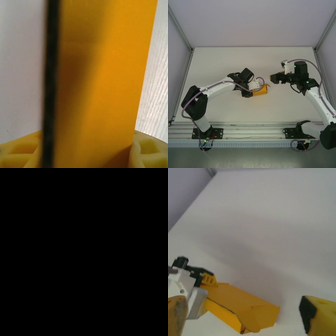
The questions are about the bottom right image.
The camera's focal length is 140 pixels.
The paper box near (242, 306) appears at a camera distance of 21.0 cm.
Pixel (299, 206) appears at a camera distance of 41.7 cm.
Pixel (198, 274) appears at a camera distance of 21.0 cm.
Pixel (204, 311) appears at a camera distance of 21.3 cm.
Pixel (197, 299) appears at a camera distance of 19.4 cm.
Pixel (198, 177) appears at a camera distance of 74.4 cm.
